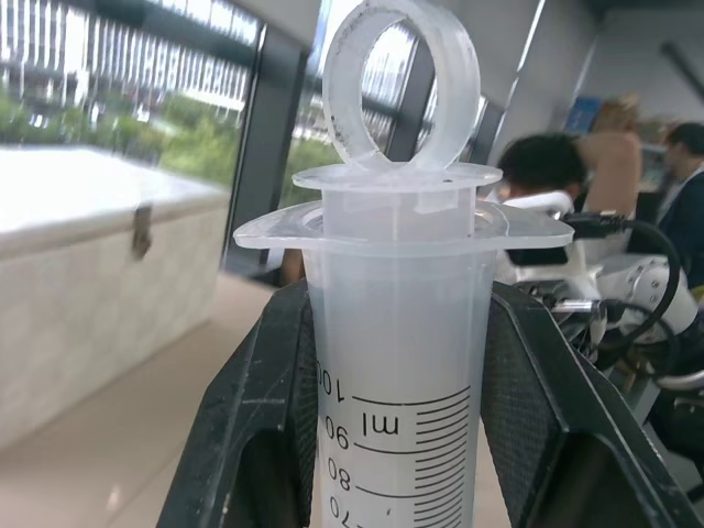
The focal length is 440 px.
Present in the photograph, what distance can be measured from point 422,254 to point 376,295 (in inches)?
0.41

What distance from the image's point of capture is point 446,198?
0.072m

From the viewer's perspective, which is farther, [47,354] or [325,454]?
[47,354]

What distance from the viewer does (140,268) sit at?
1.271 ft

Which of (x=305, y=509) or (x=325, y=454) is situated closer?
(x=305, y=509)

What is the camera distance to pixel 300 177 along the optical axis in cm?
8.0

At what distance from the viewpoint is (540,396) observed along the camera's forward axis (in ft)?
0.199

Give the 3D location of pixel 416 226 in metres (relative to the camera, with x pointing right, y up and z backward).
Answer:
(0.011, 0.007, -0.072)

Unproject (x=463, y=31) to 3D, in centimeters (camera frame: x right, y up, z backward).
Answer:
(1.8, 3.7, -6.8)

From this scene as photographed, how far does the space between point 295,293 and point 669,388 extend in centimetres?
41.8

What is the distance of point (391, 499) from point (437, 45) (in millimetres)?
82

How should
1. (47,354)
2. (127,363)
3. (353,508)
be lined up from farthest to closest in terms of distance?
(127,363) > (47,354) > (353,508)

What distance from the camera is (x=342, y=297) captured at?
77 millimetres

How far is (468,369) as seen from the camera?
0.080 meters

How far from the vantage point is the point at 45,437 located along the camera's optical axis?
0.334 metres

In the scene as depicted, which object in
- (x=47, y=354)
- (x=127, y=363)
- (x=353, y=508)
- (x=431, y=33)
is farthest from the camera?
(x=127, y=363)

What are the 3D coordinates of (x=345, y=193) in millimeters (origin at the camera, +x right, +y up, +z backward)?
(-1, 13, -75)

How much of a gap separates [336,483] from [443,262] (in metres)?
0.053

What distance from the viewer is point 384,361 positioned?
0.250ft

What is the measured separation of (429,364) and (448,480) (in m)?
0.027

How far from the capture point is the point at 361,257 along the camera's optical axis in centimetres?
7.3
